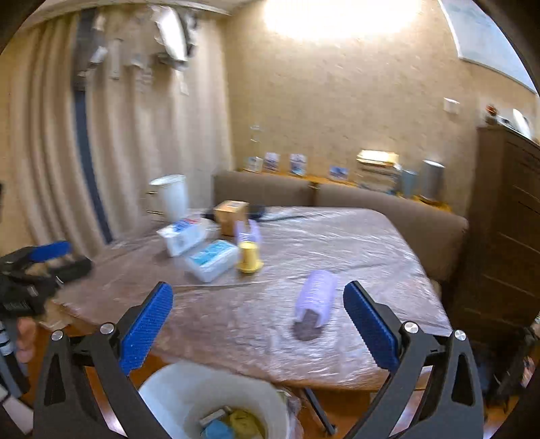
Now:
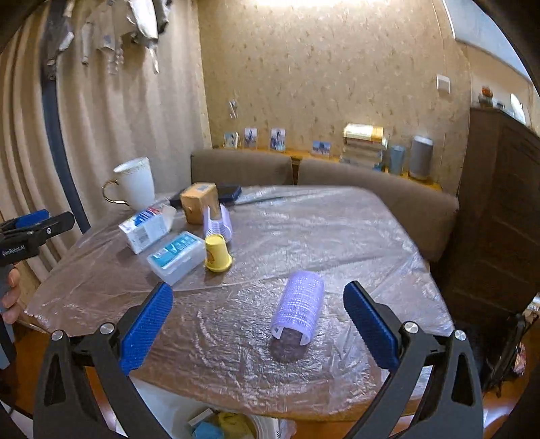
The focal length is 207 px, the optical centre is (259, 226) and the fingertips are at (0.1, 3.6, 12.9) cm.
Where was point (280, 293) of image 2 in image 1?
[301, 289]
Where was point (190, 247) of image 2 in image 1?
[225, 251]
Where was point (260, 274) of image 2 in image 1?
[284, 274]
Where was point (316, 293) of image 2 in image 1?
[329, 286]
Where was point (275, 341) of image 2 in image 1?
[295, 324]
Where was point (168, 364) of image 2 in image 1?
[204, 342]
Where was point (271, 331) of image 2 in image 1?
[292, 316]
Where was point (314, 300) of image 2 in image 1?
[327, 291]
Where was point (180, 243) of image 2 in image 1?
[215, 248]
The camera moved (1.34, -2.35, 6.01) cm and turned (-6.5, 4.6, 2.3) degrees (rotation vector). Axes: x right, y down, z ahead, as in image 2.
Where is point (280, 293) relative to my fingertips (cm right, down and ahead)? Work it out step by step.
Same point in image 1: (301, 289)
Lens distortion: small
Corrected for the turn = (301, 289) rotated by (6.5, -4.6, -2.3) degrees = (285, 262)
Shift in y = 262 - 293 = -31 px
Pixels from centre = 262 - 226 = 36 px
Depth = (focal length * move down - pixels from centre * move ahead) / shift = (207 * (-2.35) - 36 * 6.01) / (-31) = (-486.45 - 216.36) / (-31) = -702.81 / (-31) = 22.7 cm
Right of the camera ≈ 2.4 cm
Down from the camera ≈ 7.6 cm
Offset = (right, down, depth) - fingertips = (2.4, 7.6, 22.7) - (0.1, 3.6, 12.9) = (2.3, 4.0, 9.8) cm
Between the fingers? no
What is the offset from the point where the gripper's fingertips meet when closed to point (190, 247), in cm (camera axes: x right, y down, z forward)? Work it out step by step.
Same point in image 1: (225, 251)
Lens distortion: too large to triangulate
Depth by eye ≈ 27.8 cm
Right of the camera ≈ -9.7 cm
Down from the camera ≈ 2.8 cm
Offset = (right, down, depth) - fingertips = (-9.7, 2.8, 27.8) - (0.1, 3.6, 12.9) = (-9.8, -0.8, 14.9) cm
Between the fingers? no
